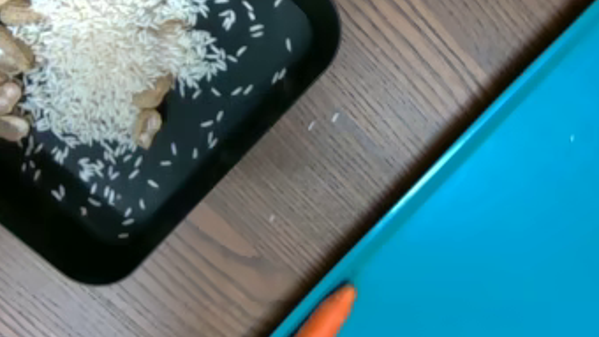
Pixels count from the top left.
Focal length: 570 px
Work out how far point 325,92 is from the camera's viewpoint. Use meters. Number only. 0.312
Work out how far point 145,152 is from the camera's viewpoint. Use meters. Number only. 0.310
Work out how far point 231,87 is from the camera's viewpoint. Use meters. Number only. 0.306
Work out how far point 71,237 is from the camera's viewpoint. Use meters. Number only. 0.310
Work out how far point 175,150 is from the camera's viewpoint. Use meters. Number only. 0.312
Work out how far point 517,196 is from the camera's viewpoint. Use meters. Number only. 0.330
